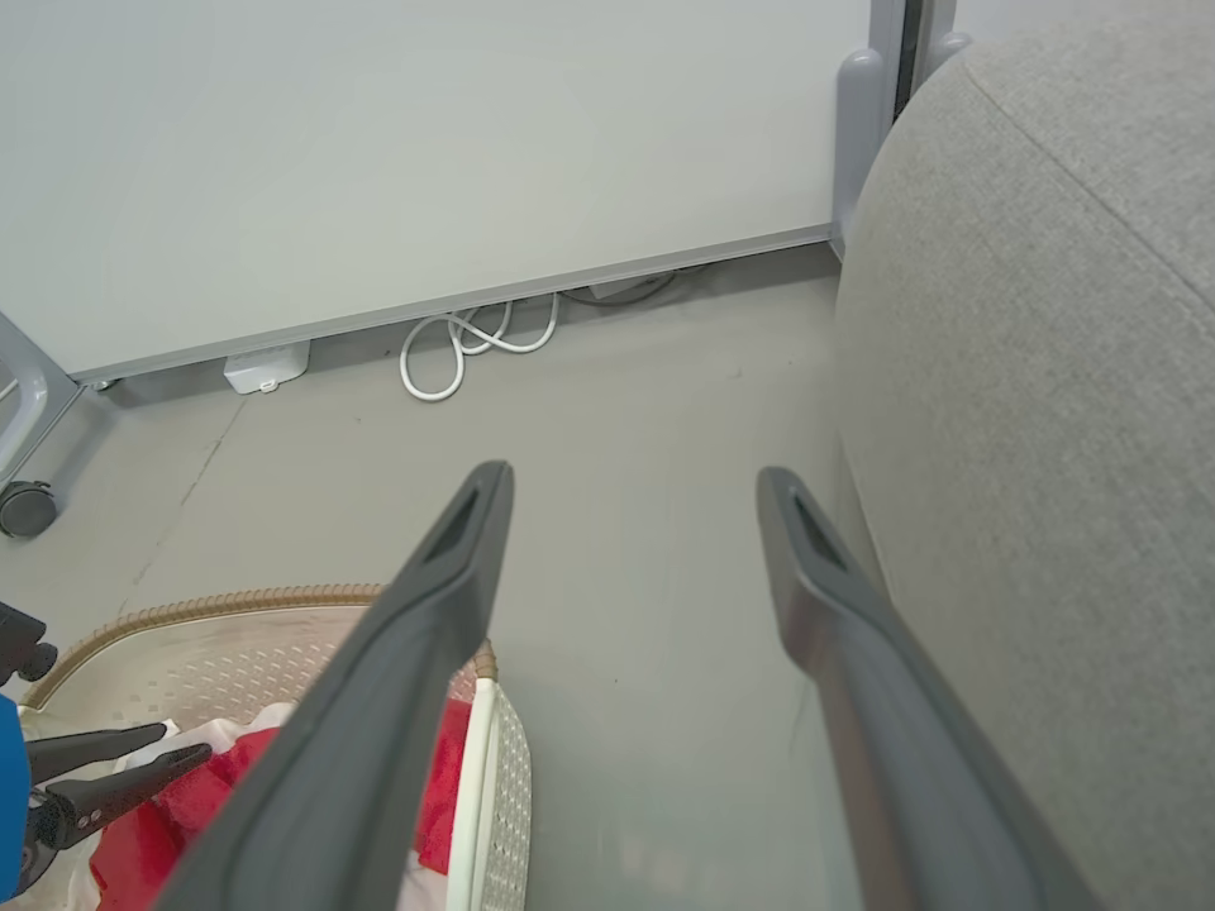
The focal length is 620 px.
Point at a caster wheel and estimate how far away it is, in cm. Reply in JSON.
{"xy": [22, 514], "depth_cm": 65.2}
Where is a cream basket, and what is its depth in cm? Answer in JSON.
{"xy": [191, 662], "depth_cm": 38.3}
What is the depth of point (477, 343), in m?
0.751
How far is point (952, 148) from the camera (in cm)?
24.9
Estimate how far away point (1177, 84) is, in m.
0.187
